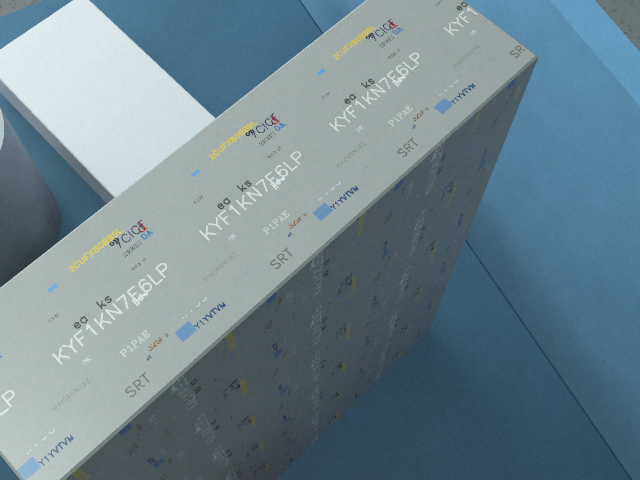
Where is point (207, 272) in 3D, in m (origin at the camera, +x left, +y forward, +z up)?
(0.032, 0.235, -0.009)

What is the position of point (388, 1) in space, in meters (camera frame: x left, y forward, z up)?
(-0.023, 0.275, 0.079)

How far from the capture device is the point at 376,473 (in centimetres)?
48.0

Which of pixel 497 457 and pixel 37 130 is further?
pixel 37 130

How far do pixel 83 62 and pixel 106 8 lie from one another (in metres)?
0.087

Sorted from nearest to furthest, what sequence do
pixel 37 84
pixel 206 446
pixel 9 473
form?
pixel 206 446
pixel 9 473
pixel 37 84

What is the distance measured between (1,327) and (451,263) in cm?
24.0

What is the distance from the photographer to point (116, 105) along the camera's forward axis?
536 millimetres

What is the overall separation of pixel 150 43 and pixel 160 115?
0.098 meters

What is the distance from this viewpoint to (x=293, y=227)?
0.241 metres

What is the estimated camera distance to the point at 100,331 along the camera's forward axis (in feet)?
0.745

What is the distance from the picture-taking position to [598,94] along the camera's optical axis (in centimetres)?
42.2

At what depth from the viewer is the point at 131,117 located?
532 mm

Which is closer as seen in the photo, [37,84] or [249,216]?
[249,216]

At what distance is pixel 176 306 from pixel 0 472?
12.16 inches

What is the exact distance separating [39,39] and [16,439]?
404mm

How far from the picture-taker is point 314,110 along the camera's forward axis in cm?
25.7

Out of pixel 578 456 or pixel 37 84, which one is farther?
pixel 37 84

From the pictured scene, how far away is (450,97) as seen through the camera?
0.260 m

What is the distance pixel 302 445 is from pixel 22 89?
0.954ft

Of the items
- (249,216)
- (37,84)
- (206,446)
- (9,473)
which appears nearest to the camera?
(249,216)

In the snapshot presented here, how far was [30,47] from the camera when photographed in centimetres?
55.4

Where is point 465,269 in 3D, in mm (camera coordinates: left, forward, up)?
(-93, 533, -19)
